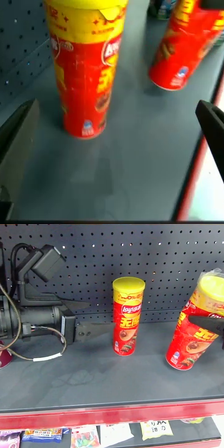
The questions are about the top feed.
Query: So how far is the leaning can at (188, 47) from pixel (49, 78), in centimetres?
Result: 22.6 cm
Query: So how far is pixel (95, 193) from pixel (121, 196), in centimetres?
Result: 3.3 cm
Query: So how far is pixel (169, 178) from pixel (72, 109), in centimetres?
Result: 15.5 cm
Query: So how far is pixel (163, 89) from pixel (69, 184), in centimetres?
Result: 21.8 cm
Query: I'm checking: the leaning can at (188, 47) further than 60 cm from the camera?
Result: no
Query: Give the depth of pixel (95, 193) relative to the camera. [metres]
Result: 0.251 m
